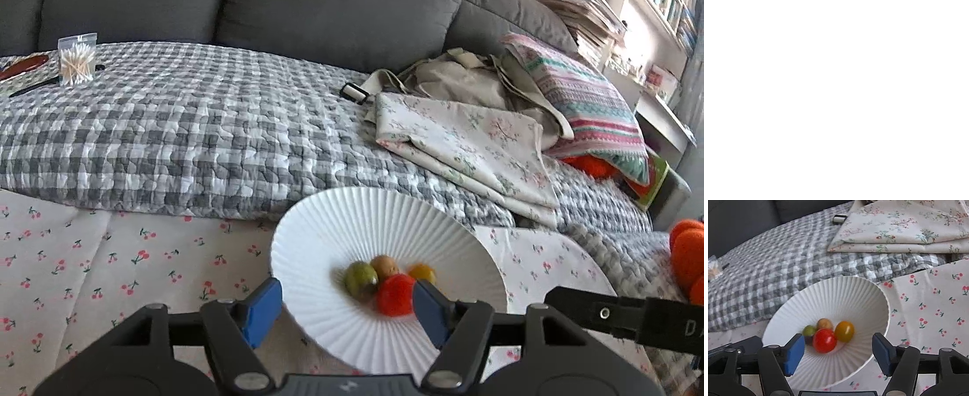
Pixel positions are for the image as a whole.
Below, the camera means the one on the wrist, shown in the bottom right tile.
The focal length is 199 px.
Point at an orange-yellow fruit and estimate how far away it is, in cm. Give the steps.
Pixel: (844, 331)
Edges: (839, 341), (849, 321)
Apparent size = sqrt((849 - 839)**2 + (341 - 321)**2) = 22 px
Physical size ~ 3.3 cm
Distance = focal length * physical size / apparent size = 199 * 3.3 / 22 = 29.8 cm
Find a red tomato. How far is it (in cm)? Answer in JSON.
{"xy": [824, 340], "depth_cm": 28.2}
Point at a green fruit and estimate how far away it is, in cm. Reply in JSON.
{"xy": [808, 330], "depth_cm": 31.3}
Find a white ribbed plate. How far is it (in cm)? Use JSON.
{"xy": [838, 292], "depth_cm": 35.5}
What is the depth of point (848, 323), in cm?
29.7
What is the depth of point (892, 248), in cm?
35.9
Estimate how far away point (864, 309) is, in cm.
30.8
